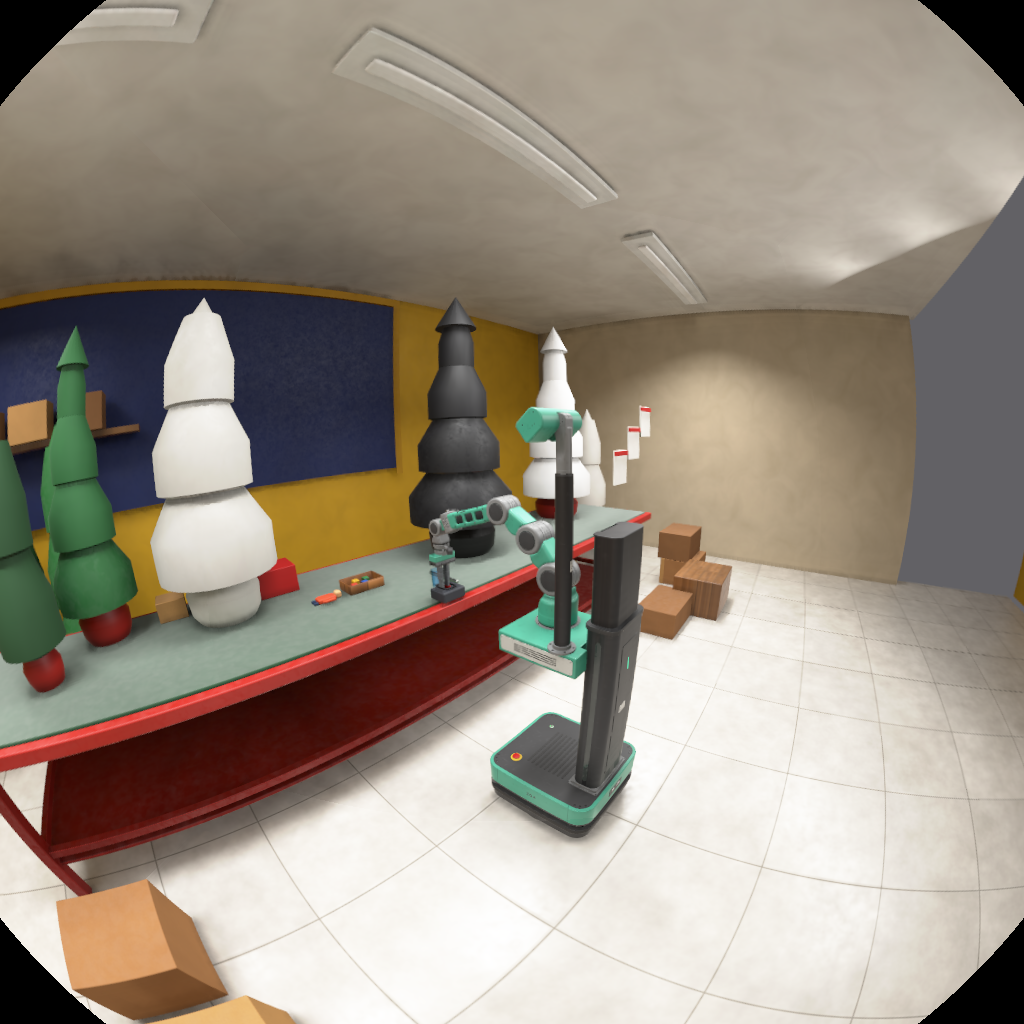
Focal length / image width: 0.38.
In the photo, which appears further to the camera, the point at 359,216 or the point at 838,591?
the point at 838,591

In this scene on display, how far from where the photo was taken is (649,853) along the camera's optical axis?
1.095 m

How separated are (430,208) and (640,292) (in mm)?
2622

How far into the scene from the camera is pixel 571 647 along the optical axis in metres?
1.160

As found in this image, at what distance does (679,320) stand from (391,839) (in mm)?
5702

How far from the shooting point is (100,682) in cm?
76.6

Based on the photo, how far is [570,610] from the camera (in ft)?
3.706

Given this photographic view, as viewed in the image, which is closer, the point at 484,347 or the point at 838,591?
the point at 838,591

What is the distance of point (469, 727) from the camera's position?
6.500 ft

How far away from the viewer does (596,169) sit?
163.5 cm

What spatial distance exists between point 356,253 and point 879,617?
18.868 feet

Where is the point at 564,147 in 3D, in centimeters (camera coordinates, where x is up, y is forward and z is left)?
(188.7, 140.8, -27.2)

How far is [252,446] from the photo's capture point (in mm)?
2923

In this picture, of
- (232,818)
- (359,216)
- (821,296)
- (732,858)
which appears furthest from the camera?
(821,296)

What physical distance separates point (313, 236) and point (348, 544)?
2949 mm

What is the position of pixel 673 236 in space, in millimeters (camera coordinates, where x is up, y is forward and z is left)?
(2150, 2370, -1260)

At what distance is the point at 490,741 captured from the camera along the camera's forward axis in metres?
1.868

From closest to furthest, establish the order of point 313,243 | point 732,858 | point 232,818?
1. point 732,858
2. point 232,818
3. point 313,243

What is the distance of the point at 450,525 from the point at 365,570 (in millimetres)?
839

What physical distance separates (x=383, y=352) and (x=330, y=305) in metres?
0.791

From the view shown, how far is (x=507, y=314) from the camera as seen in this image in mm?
4755

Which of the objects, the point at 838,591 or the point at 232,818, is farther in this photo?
the point at 838,591

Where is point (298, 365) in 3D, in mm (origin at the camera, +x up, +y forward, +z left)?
(1368, 3135, 1994)
